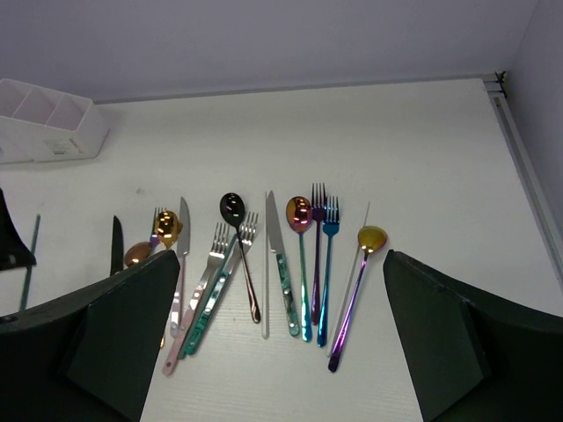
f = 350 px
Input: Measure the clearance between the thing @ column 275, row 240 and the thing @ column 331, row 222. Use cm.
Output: 2.2 cm
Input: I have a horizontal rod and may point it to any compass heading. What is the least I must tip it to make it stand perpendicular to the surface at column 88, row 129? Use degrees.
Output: 2°
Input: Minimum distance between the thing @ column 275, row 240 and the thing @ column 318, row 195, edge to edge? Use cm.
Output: 1.7 cm
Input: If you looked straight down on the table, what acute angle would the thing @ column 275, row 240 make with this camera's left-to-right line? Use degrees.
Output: 81°
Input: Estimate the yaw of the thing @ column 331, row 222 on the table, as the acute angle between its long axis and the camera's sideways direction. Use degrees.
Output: 84°
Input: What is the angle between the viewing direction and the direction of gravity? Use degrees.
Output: 36°
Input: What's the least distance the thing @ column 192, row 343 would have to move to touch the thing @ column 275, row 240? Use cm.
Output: 4.5 cm
